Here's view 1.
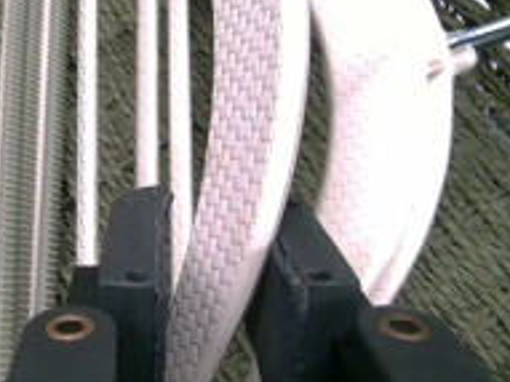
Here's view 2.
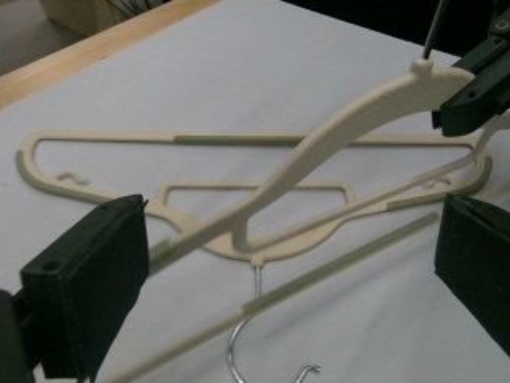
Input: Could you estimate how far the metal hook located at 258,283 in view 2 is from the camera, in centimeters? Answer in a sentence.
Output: The metal hook located at 258,283 in view 2 lies at roughly 22.7 cm from the camera.
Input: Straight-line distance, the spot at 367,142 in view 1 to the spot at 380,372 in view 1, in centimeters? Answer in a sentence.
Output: Going straight from the spot at 367,142 in view 1 to the spot at 380,372 in view 1 covers 4.4 cm.
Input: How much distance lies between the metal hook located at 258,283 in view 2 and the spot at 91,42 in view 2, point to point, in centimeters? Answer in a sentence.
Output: The 3D distance between the metal hook located at 258,283 in view 2 and the spot at 91,42 in view 2 comes to 42.0 cm.
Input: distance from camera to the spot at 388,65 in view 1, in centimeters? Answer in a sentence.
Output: The distance between the lens and the spot at 388,65 in view 1 is 10.2 cm.
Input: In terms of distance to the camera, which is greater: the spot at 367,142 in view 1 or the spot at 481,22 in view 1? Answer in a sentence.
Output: Of the spot at 367,142 in view 1 and the spot at 481,22 in view 1, the one sitting further away is the spot at 481,22 in view 1.
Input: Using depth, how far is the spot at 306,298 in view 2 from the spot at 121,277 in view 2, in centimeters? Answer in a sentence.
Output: As the crow flies, the spot at 306,298 in view 2 to the spot at 121,277 in view 2 is 16.2 cm.
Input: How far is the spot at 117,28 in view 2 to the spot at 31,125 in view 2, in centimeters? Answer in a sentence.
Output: A string stretched from the spot at 117,28 in view 2 to the spot at 31,125 in view 2 would measure 24.2 cm.
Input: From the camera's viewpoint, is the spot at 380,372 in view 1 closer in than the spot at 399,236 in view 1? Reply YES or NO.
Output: YES
